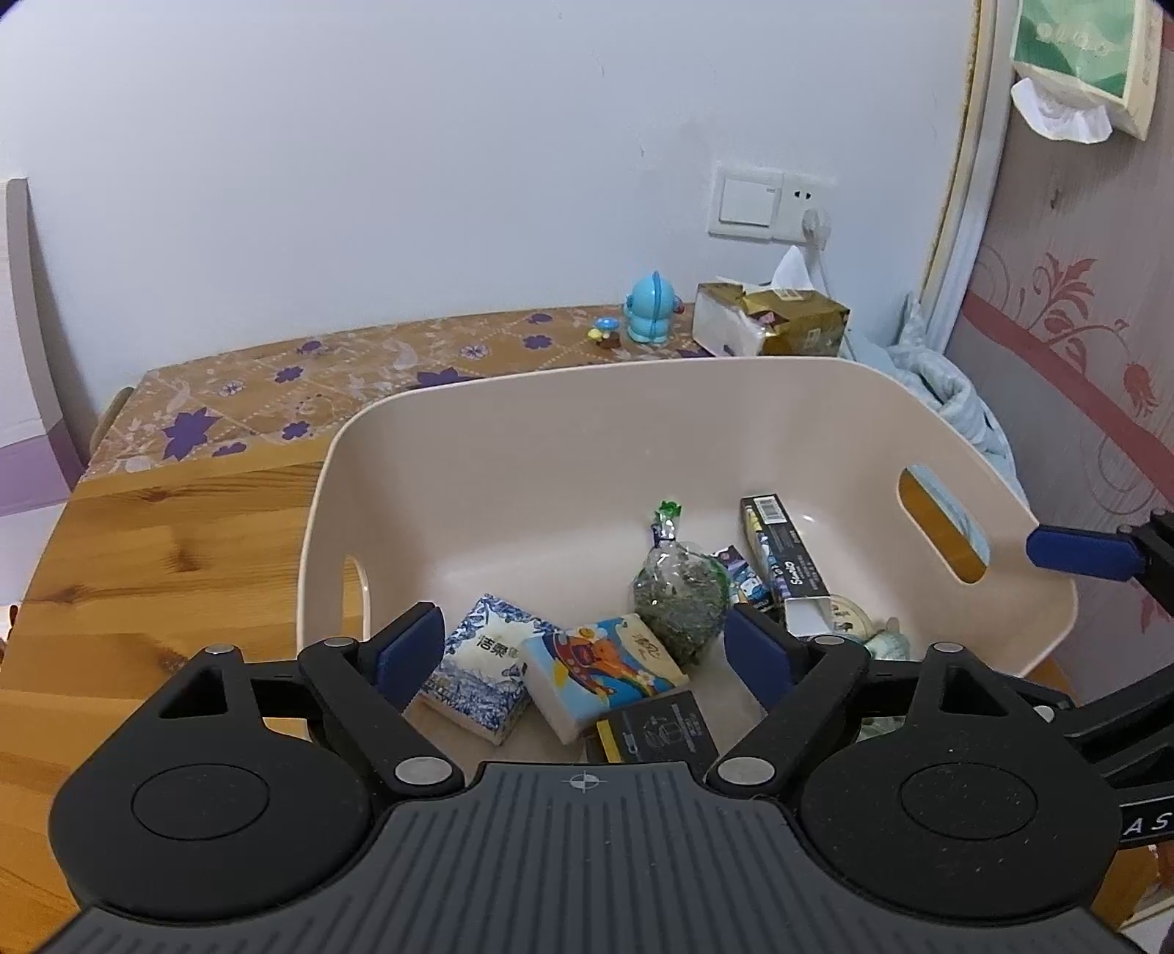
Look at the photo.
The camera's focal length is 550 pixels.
Toward the dark long box at 784,564: must the blue-and-white tissue pack at 484,674 shift left or right in the frame? Answer: Right
in this photo, which way does the dark long box at 784,564 have to slide to end up at the cartoon tissue pack at 606,674: right or left? Answer: Left
Considering the location of the gold tissue box at 770,326, what displacement along the camera's left/right, up/down and forward/back would the blue toy at 650,308 need to reach it? Answer: Right 10.4 cm, then down 2.7 cm, then back 5.0 cm
width of the blue toy more than 2 cm? Answer: Yes
Starting from the dark long box at 784,564, which way in the image do you go to reach the gold tissue box at 770,326: up or down? Answer: Up
to bring the blue-and-white tissue pack at 484,674 to the blue toy, closer to camera or farther from camera? Answer: Farther
To get the cartoon tissue pack at 606,674 over to the blue toy, would it have to move closer to the camera or farther from the camera? Answer: Farther
